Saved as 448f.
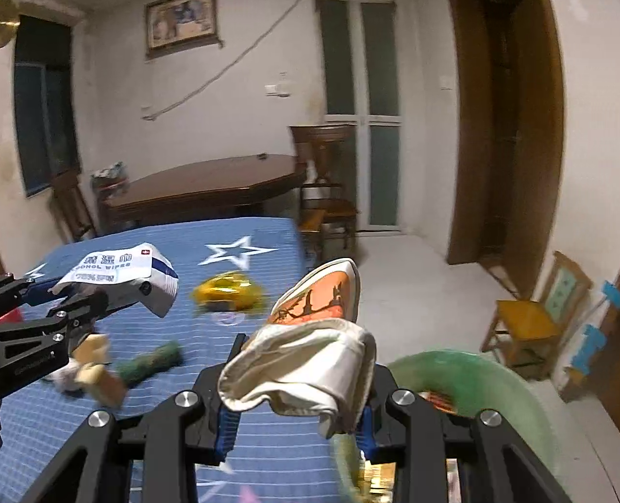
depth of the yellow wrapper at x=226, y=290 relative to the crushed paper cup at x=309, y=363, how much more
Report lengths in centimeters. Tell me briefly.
31.1 cm more distance.
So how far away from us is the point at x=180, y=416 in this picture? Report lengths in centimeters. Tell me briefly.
Close to 6.4 cm.
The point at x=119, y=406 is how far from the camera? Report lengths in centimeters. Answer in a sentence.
The camera is 22.7 cm from the point at x=119, y=406.
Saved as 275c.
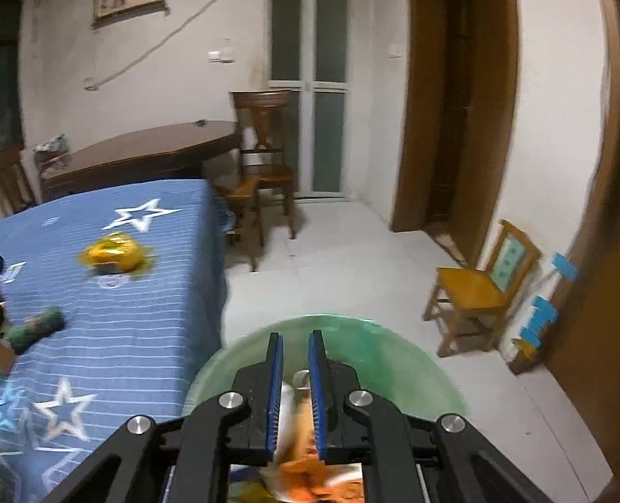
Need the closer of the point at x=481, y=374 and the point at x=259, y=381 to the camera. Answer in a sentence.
It's the point at x=259, y=381.
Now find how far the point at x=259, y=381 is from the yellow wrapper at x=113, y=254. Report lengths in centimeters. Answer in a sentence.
The distance is about 32.8 cm.
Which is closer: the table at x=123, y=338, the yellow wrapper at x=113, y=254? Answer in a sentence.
The table is closer.
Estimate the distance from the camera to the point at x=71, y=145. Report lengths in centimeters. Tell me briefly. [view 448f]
164.0 cm, roughly.
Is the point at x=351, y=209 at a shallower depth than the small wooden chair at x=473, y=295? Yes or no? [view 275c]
No.
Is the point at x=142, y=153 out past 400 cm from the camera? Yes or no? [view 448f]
No.
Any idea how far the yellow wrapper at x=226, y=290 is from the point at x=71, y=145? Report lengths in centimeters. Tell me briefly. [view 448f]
Just about 230.8 cm.
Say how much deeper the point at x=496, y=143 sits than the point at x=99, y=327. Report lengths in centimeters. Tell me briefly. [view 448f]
Roughly 121.4 cm.
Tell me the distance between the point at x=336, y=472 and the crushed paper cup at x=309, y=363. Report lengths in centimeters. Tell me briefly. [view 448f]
Straight line: 19.0 cm.
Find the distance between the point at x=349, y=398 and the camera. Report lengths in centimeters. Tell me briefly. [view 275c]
Looks like 8.0 cm.
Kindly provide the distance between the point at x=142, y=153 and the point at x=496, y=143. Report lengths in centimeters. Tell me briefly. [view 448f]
~250.5 cm
